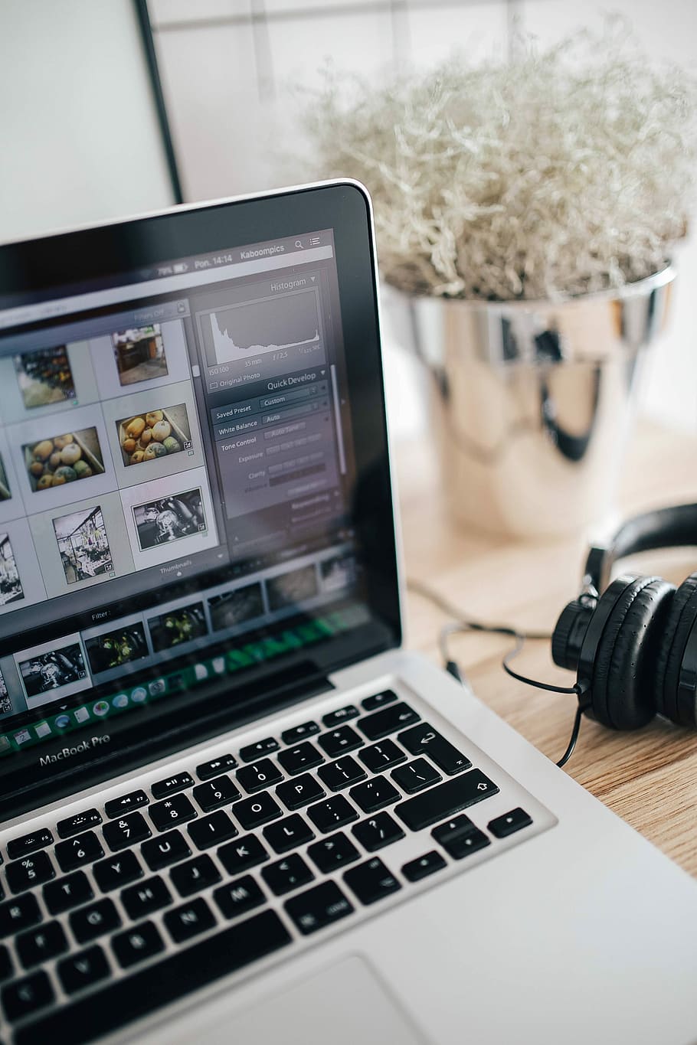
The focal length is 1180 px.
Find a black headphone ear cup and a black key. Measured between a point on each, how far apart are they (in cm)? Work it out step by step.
Black headphone ear cup: pixel (630, 654), depth: about 47.4 cm
Black key: pixel (445, 799), depth: about 45.8 cm
Difference in the image plane: about 9.4 cm
Depth difference = 47.4 - 45.8 = 1.6 cm
Distance = sqrt(difference in the image plane^2 + depth difference^2) = sqrt(9.4^2 + 1.6^2) = 9.5 cm
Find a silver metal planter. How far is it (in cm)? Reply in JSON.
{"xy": [535, 400], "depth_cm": 60.7}
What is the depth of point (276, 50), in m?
0.627
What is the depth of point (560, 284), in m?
0.587
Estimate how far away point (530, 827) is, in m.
0.451
